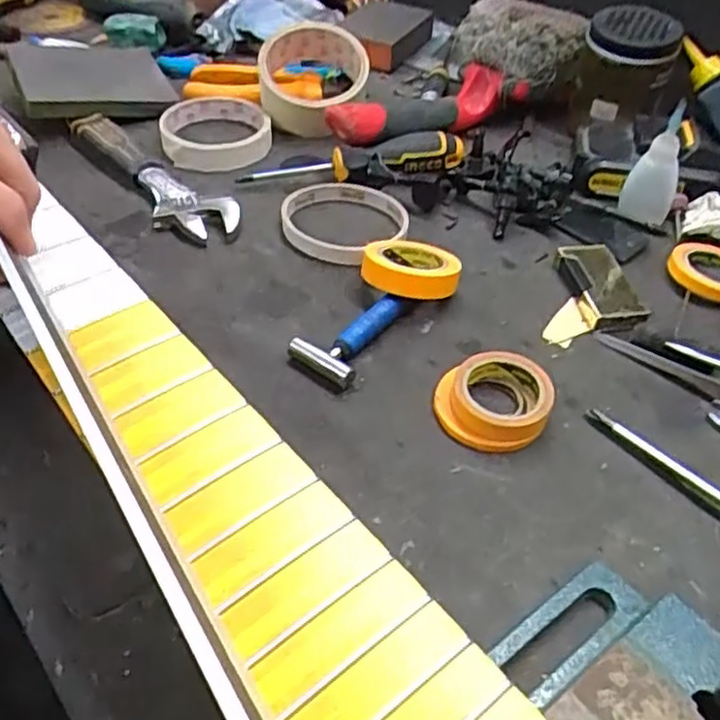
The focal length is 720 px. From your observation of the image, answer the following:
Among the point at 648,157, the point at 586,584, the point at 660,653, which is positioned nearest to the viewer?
the point at 660,653

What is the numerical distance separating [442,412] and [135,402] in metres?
0.160

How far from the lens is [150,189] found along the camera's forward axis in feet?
1.702

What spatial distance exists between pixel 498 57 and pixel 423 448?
14.19 inches

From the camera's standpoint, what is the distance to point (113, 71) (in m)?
0.636

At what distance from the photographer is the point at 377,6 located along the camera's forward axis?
0.744m

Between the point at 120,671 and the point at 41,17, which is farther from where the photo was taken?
the point at 41,17

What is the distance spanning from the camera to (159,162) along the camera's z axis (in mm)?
524

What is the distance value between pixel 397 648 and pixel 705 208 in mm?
415

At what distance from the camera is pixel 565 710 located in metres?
0.231

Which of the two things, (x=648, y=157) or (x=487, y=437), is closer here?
(x=487, y=437)

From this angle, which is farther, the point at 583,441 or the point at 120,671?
the point at 583,441

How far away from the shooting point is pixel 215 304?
43.5 cm

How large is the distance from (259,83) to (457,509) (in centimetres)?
42.5

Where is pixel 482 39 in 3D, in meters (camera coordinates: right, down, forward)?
(0.098, -0.257, 0.572)

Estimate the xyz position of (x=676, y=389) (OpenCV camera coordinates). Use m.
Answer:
(0.179, 0.017, 0.404)

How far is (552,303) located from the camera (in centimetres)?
44.8

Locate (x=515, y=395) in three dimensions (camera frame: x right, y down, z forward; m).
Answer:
(0.085, 0.019, 0.391)

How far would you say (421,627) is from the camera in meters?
0.230

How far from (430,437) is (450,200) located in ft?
0.765

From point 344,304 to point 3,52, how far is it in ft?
1.515

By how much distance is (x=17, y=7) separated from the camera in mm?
799

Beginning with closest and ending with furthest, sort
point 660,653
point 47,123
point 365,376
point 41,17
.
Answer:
1. point 660,653
2. point 365,376
3. point 47,123
4. point 41,17
